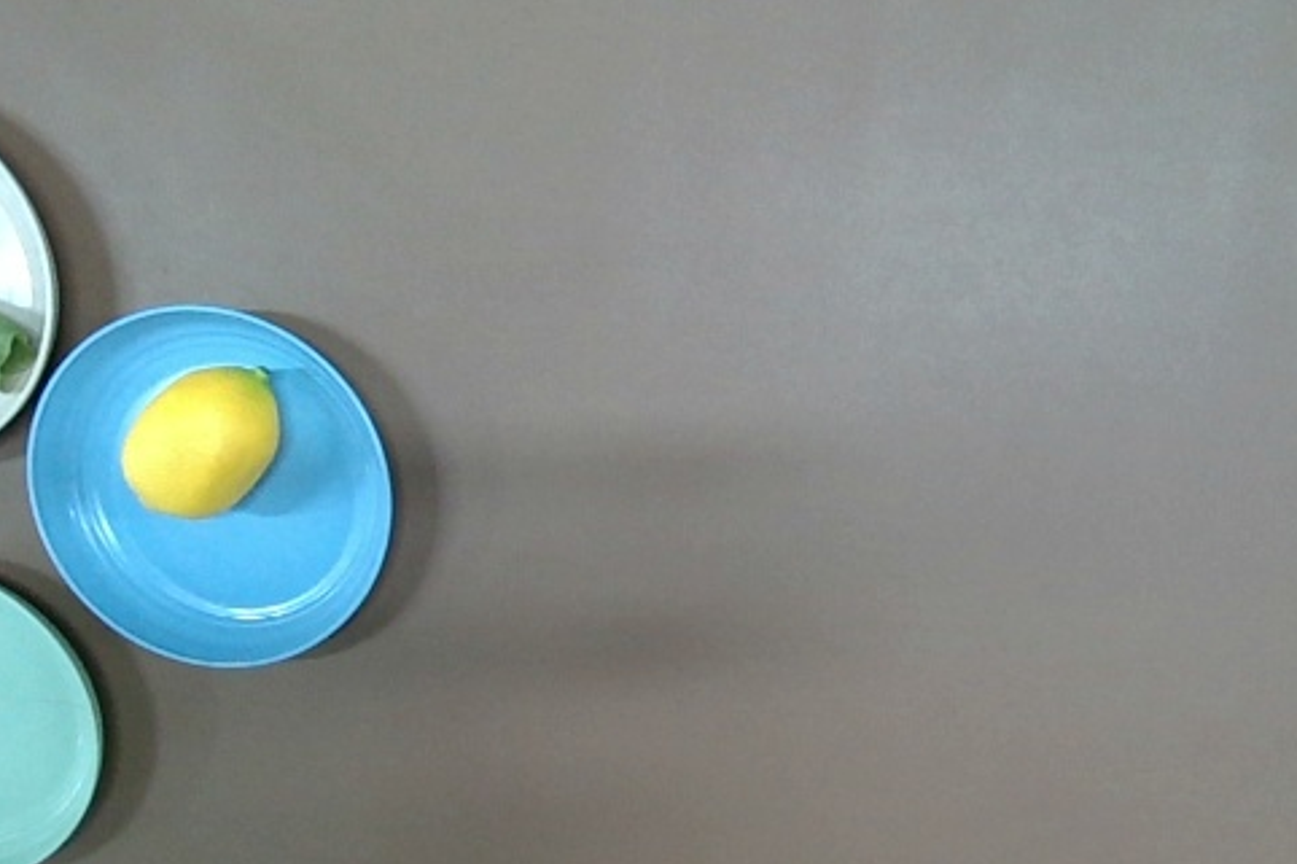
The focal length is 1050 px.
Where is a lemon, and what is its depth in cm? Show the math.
Location: (203, 445)
Opposite edges: (143, 503), (268, 378)
Span in the image = √((268 − 143)² + (503 − 378)²) = 177 px
Physical span ≈ 8.9 cm
Depth = focal length × physical span / span in the image = 1050 × 8.9 / 177 = 52.8 cm
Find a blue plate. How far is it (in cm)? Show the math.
Location: (243, 588)
Opposite edges: (74, 350), (344, 620)
Span in the image = √((344 − 74)² + (620 − 350)²) = 382 px
Physical span ≈ 20.3 cm
Depth = focal length × physical span / span in the image = 1050 × 20.3 / 382 = 55.8 cm
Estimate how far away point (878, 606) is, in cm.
59.7
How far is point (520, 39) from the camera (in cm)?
54.1
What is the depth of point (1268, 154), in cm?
54.3
